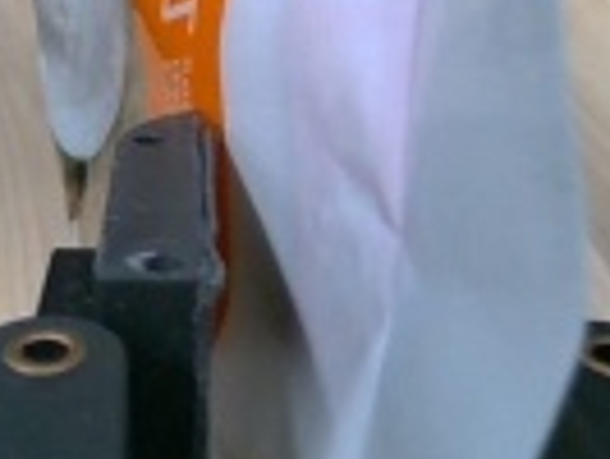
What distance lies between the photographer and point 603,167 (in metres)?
0.287

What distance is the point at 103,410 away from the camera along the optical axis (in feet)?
0.221

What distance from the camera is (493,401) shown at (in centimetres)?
6.5

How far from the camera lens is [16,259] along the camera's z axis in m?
0.291

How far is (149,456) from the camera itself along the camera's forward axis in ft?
0.264

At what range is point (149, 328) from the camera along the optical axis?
0.257ft

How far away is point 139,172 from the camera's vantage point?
0.091m

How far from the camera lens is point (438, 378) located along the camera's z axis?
0.223 ft
